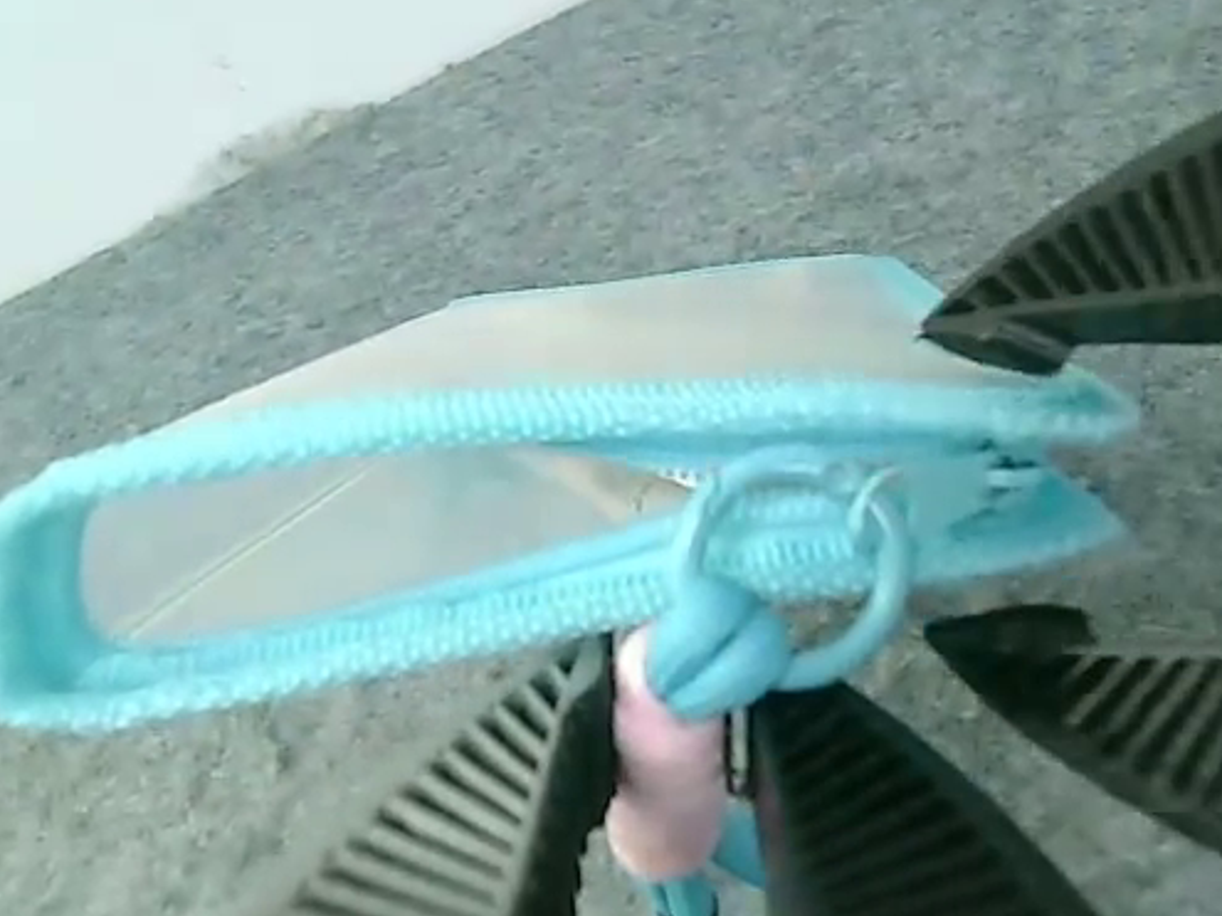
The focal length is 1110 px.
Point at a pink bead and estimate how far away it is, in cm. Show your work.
Location: (665, 813)
Opposite edges: (617, 753), (723, 760)
Size in pixels = sqrt((723 - 617)^2 + (760 - 753)^2) = 106 px
Actual size: about 1.1 cm
Depth = focal length * actual size / size in pixels = 1110 * 1.1 / 106 = 11.5 cm
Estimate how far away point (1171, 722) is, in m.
0.111
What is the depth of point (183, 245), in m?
0.357
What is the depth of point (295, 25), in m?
0.363
